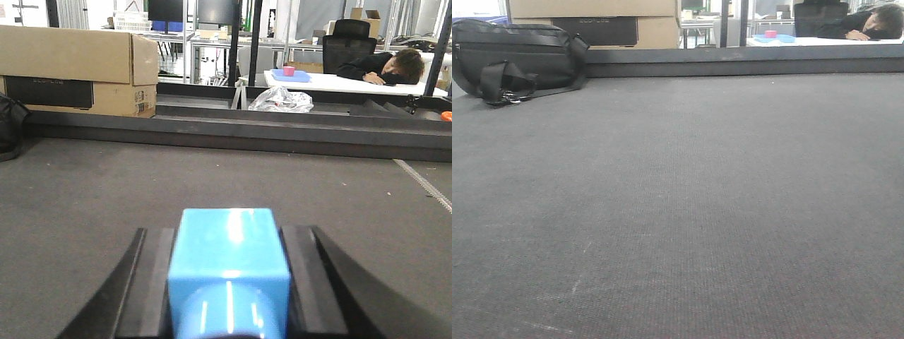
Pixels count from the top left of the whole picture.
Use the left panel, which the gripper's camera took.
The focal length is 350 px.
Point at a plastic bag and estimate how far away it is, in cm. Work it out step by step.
Position in the image: (282, 101)
Edge pixels: (255, 98), (312, 100)
Size in the image = √((312 - 255)² + (100 - 98)²) = 57 px
Real size ≈ 25.3 cm
Depth = focal length · real size / size in the image = 350 · 25.3 / 57 = 155.4 cm
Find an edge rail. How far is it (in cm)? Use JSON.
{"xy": [282, 135], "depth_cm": 91.4}
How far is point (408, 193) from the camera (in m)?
0.764
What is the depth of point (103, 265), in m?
0.510
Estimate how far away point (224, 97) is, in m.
1.753
